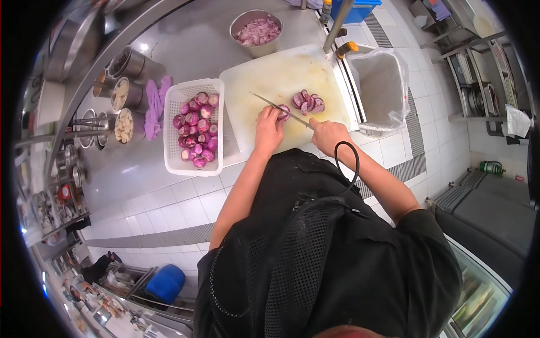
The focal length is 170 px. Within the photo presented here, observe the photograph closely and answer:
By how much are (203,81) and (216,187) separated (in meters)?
1.141

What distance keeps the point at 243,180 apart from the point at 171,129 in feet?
1.160

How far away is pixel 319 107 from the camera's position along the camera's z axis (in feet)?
1.749

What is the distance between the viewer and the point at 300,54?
0.508 meters

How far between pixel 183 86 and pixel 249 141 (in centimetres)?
30.8

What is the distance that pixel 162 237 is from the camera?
5.249 feet

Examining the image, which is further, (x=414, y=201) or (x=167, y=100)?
(x=167, y=100)

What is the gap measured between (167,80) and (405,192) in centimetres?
89.0

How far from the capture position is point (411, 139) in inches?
51.56

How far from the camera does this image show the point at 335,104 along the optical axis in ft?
1.745

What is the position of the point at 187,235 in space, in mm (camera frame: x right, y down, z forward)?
(-992, 758, 1593)

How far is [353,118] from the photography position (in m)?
0.565

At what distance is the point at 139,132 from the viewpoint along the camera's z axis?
1.906 feet

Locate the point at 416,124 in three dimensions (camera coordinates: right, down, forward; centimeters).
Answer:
(139.5, -41.3, 129.1)

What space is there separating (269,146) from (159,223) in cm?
187.9

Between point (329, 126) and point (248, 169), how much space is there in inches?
9.30

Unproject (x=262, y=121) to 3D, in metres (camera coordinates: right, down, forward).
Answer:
(-0.044, -0.125, 0.478)

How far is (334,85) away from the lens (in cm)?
52.4

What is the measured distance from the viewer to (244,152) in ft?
1.893

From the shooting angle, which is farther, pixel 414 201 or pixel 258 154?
pixel 258 154
